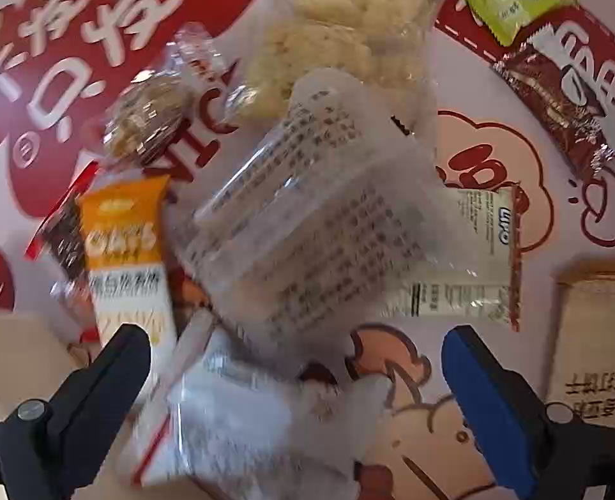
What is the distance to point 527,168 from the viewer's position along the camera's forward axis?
18.0cm

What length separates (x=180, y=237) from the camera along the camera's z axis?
0.612 feet

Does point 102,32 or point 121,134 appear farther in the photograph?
point 102,32

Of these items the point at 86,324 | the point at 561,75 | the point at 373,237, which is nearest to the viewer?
the point at 373,237

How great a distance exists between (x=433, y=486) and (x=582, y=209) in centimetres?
16.7

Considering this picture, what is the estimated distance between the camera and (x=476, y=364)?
91 millimetres

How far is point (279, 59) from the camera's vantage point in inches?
6.96

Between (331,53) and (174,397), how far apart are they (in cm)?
17.4

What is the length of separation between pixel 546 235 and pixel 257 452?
16.9 centimetres

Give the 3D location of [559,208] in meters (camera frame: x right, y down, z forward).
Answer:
(0.133, -0.019, 0.176)

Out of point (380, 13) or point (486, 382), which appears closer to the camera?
point (486, 382)

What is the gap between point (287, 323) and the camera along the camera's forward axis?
15.1 centimetres

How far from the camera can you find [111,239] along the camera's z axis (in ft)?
0.579

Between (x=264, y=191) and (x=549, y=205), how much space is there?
0.147 meters

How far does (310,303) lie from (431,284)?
0.191 ft

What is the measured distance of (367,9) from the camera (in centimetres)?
17.3

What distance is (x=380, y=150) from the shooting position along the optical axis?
0.130 metres

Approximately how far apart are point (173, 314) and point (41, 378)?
8.5 centimetres

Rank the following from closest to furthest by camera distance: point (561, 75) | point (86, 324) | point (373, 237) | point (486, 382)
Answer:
point (486, 382)
point (373, 237)
point (561, 75)
point (86, 324)

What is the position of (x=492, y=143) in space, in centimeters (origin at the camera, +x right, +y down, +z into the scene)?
(9.7, -5.4, 18.4)

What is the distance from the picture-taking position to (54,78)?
232 mm

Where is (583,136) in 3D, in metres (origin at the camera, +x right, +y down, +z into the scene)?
(0.148, -0.057, 0.165)

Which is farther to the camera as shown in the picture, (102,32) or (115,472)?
(102,32)
